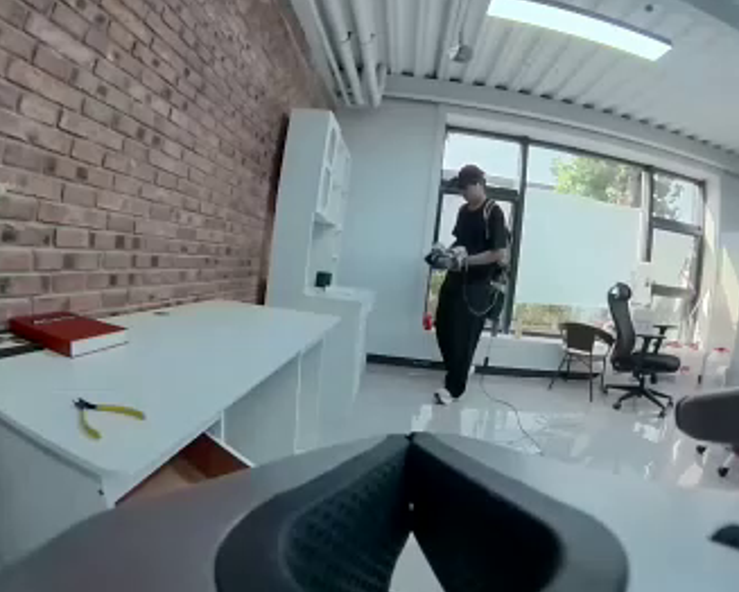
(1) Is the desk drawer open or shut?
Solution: Open
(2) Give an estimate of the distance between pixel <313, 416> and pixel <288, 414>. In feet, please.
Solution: Around 1.1 feet
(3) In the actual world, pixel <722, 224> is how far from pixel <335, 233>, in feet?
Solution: Around 15.3 feet
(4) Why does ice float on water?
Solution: Ice floats because it is less dense than liquid water.
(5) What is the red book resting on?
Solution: The white desk
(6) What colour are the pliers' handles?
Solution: The pliers' handles are yellow.
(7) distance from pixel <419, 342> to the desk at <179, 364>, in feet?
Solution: Around 8.8 feet
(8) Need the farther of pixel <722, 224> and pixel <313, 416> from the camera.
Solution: Pixel <722, 224>
